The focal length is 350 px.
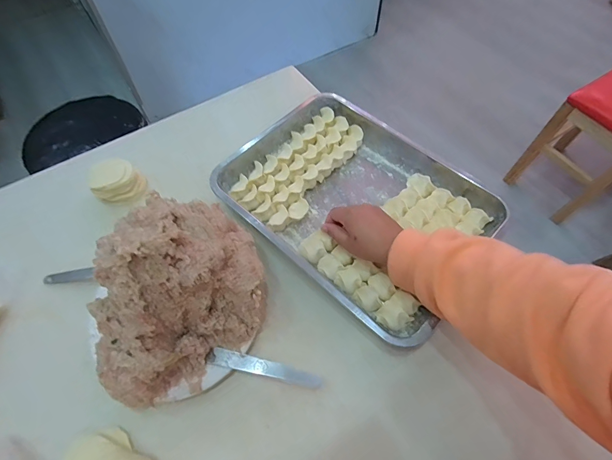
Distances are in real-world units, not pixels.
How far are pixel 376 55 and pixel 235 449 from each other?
82.83 inches

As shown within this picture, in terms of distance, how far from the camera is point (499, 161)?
5.137 ft

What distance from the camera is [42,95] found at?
194.7 cm

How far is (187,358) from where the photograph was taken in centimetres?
43.2

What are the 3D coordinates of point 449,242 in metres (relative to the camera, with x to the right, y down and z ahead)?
(0.160, 0.014, 0.388)

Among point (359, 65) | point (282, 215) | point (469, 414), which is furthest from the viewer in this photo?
point (359, 65)

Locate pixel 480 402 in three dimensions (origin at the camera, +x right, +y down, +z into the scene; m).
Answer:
(0.215, 0.212, 0.427)

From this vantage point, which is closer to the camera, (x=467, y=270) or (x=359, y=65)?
(x=467, y=270)

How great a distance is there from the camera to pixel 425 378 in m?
0.441

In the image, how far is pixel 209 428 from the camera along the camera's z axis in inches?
16.47

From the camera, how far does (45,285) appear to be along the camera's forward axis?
50.9cm

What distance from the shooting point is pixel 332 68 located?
73.85 inches

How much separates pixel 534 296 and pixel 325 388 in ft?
0.852

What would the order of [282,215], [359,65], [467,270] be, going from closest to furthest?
[467,270], [282,215], [359,65]

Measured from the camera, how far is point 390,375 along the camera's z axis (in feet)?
1.448

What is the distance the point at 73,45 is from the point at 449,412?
2736 millimetres

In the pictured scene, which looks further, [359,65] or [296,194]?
[359,65]

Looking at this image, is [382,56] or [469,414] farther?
[382,56]

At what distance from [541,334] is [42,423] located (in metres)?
0.547

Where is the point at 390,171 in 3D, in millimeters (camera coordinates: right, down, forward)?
(147, -103, 607)

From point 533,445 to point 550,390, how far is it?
0.158 metres

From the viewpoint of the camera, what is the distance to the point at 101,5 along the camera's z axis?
1.309 metres

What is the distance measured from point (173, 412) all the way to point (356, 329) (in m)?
0.250
